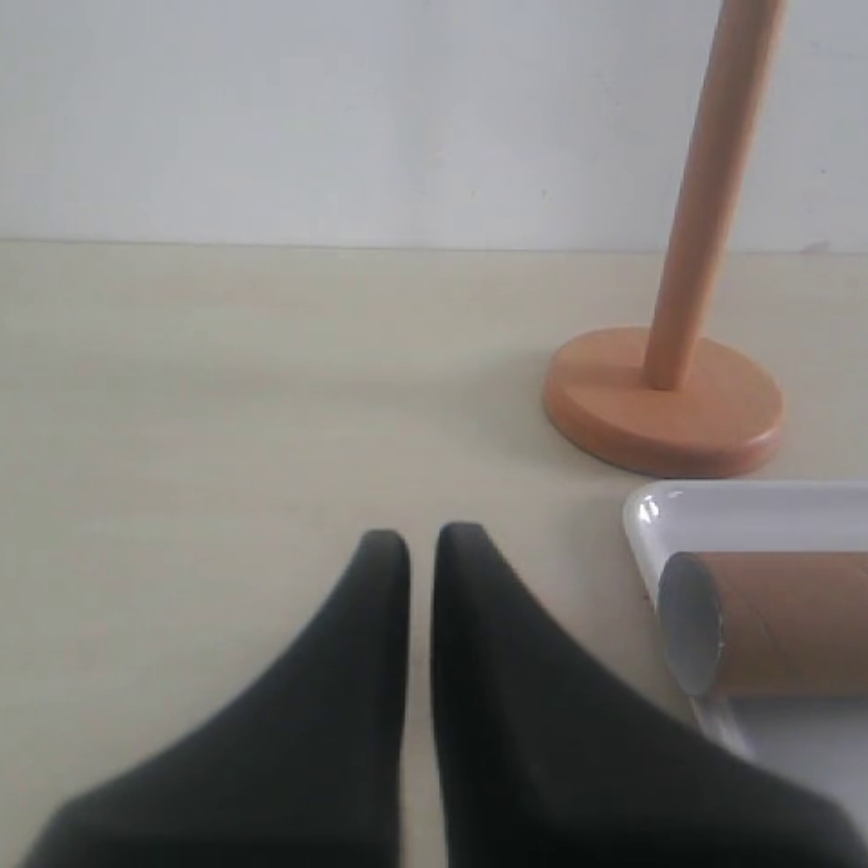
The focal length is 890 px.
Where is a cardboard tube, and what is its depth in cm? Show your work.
Position in the image: (756, 622)
Endpoints: (830, 554), (830, 695)
Apparent span = 695 - 554 = 141 px
Physical span ~ 4.8 cm
Distance = focal length * physical span / apparent span = 890 * 4.8 / 141 = 30.3 cm
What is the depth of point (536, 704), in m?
0.073
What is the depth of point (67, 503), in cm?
41.4
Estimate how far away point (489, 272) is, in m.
0.658
